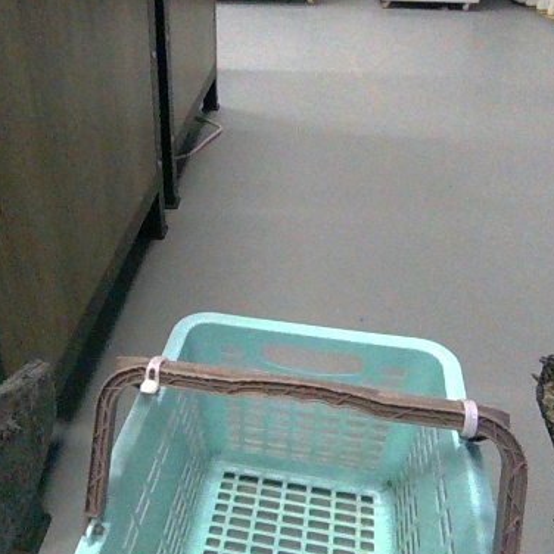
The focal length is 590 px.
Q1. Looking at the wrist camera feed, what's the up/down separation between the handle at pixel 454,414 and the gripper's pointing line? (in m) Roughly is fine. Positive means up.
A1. -0.20

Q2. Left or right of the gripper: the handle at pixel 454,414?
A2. right

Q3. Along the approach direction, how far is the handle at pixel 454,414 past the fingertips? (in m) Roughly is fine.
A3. 0.18

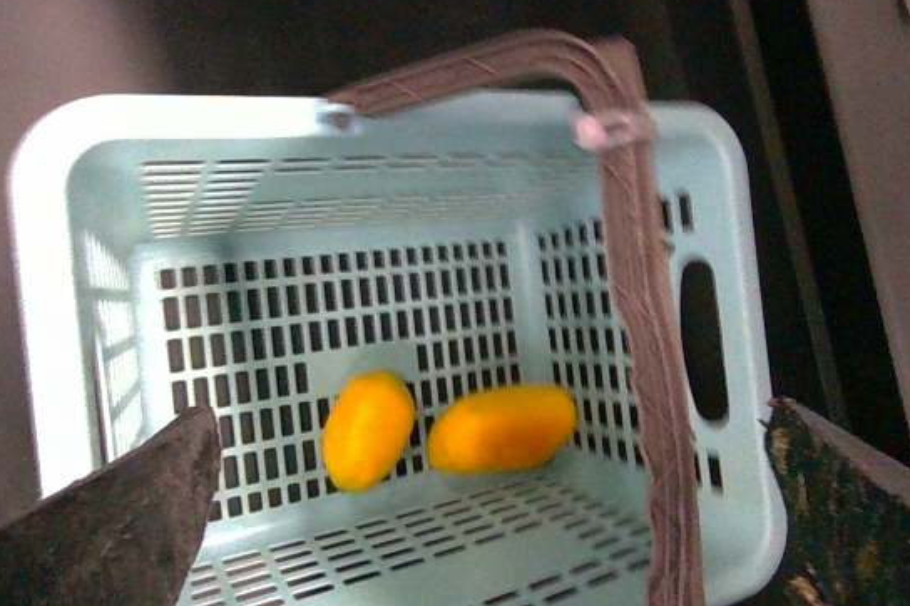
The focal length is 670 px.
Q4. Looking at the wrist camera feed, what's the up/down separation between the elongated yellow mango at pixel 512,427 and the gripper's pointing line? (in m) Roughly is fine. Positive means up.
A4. -0.27

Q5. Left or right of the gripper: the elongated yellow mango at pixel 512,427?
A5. right

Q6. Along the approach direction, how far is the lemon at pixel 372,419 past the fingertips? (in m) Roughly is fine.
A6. 0.26

